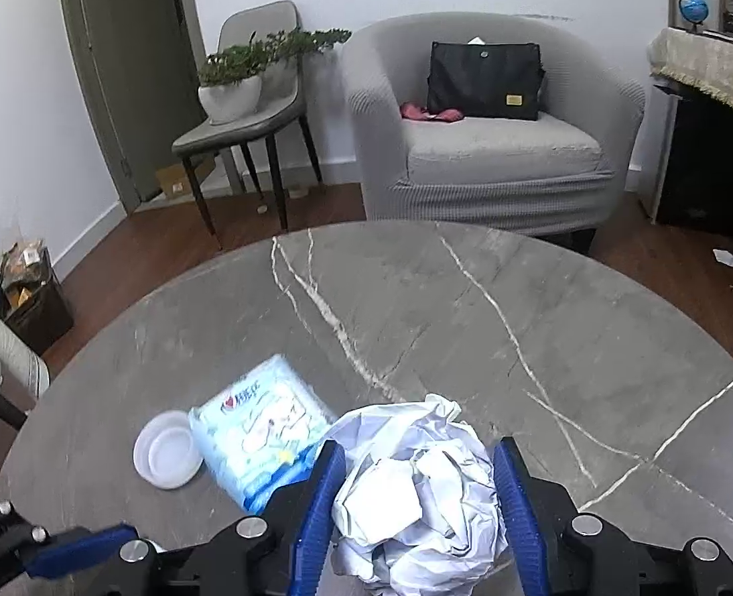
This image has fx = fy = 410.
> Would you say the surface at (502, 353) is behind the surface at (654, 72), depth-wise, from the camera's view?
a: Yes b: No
b
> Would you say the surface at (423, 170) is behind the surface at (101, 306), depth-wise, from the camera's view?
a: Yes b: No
b
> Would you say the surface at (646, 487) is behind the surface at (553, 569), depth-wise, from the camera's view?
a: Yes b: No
a
